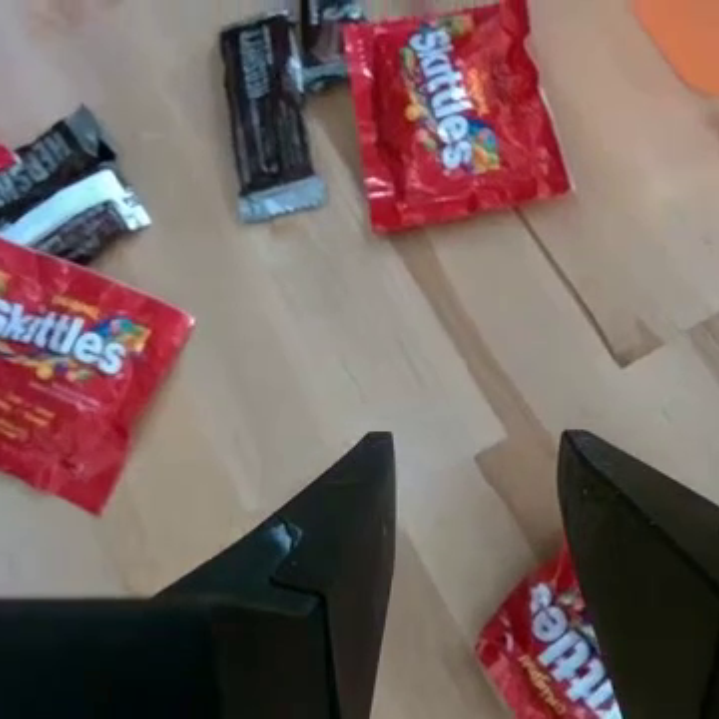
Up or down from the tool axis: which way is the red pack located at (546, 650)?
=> down
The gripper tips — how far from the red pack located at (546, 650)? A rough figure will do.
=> ~10 cm
